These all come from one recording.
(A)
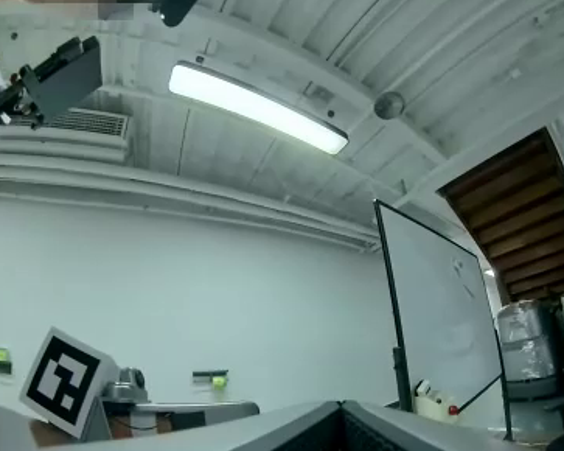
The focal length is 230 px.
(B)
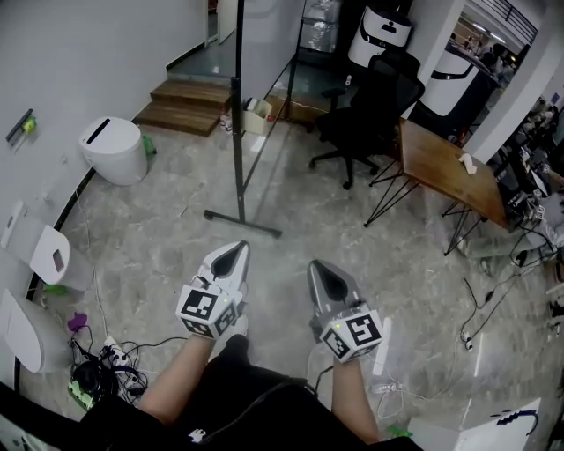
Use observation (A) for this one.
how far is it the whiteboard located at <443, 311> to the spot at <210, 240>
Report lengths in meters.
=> 2.23 m
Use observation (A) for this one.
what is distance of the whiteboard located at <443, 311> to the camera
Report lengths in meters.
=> 0.79 m
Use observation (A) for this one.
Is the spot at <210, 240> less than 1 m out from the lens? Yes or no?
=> no
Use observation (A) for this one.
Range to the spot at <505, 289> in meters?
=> 2.22 m
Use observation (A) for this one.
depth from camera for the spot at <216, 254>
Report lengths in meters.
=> 2.43 m
